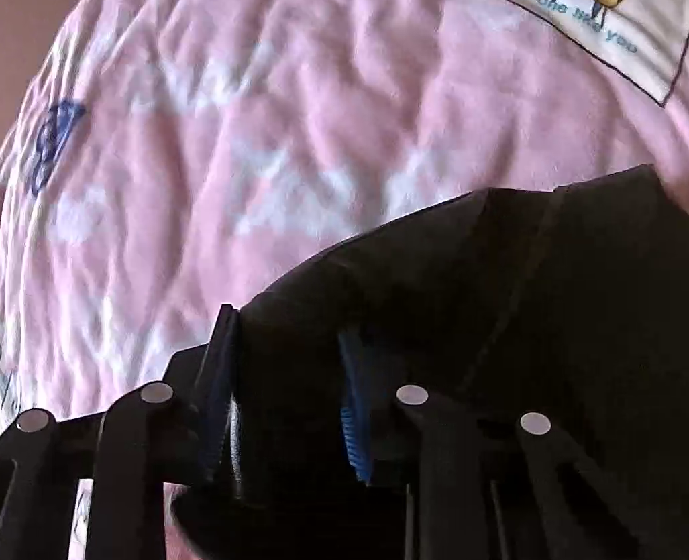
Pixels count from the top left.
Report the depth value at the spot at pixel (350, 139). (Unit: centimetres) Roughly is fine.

Looks like 25cm.

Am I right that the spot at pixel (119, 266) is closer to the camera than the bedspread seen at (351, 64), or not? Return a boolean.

False

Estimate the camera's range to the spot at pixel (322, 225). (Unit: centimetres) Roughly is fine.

About 25cm.

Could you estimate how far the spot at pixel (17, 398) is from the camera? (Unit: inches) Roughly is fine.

14in.

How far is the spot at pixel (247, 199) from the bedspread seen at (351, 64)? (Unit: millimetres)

roughly 117mm

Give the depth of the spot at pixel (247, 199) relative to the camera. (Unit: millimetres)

Somewhere near 271mm.

